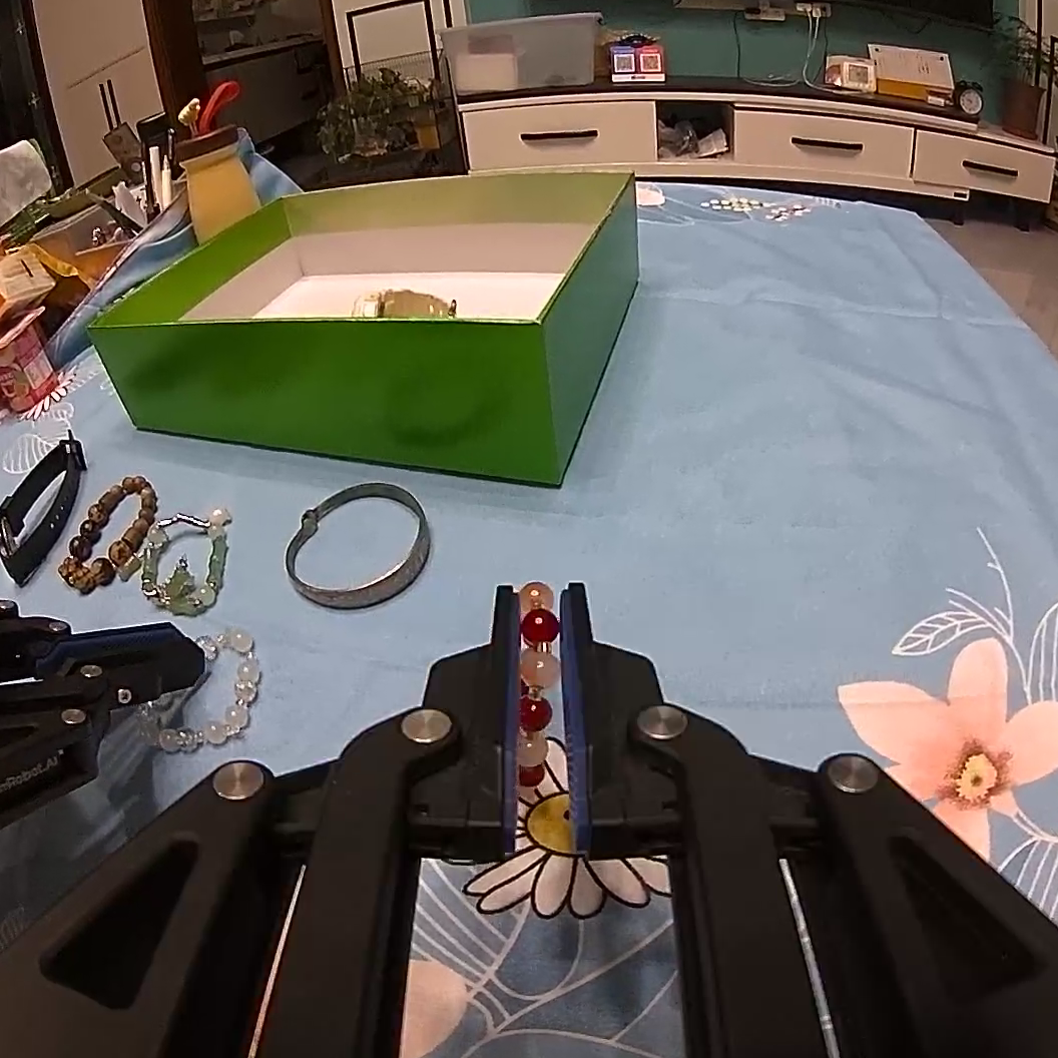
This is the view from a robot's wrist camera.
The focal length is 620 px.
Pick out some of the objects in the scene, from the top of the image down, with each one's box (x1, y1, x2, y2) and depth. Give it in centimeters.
- clear plastic storage box: [441, 13, 601, 96], 157.8 cm
- white tv cabinet: [459, 80, 1055, 219], 160.5 cm
- green box: [90, 172, 638, 485], 24.0 cm
- brown bead bracelet: [58, 476, 157, 594], 22.2 cm
- silver bangle: [285, 482, 431, 609], 21.1 cm
- clear bead bracelet: [140, 628, 261, 753], 17.3 cm

